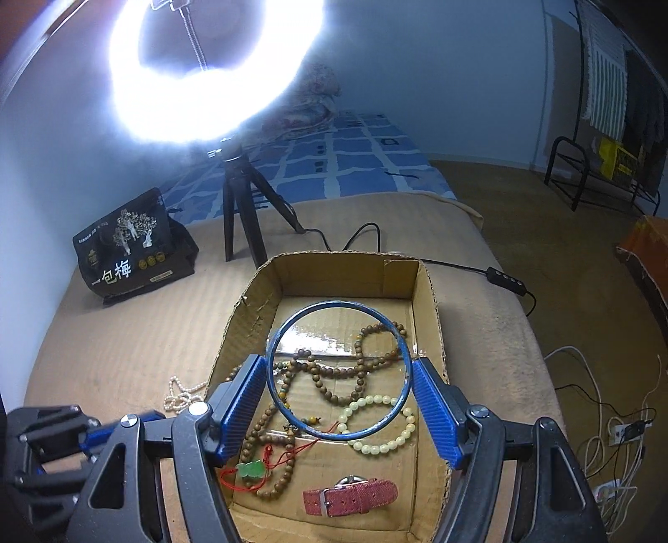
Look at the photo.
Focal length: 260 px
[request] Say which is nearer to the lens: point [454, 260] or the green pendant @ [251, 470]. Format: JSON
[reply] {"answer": "green pendant @ [251, 470]"}
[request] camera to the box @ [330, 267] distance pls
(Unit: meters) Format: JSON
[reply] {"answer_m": 0.271}
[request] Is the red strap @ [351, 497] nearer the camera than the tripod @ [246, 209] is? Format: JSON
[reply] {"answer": true}
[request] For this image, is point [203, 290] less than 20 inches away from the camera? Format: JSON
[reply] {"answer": true}
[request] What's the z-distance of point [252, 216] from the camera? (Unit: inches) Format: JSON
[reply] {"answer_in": 11.3}
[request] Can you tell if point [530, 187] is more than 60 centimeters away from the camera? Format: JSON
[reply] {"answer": true}
